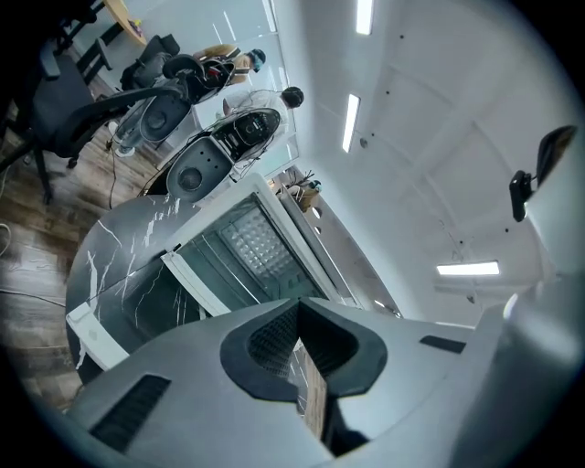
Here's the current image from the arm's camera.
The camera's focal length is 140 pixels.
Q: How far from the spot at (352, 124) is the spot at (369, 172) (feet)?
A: 4.9 feet
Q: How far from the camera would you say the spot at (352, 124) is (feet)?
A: 6.6 feet
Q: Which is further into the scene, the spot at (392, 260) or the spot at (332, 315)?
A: the spot at (392, 260)
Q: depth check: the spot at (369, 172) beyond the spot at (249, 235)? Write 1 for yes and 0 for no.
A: 1
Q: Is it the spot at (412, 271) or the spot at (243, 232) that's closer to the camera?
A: the spot at (243, 232)
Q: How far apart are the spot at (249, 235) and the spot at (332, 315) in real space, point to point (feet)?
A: 1.5 feet
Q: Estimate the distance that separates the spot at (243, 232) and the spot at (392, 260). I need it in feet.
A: 13.1 feet
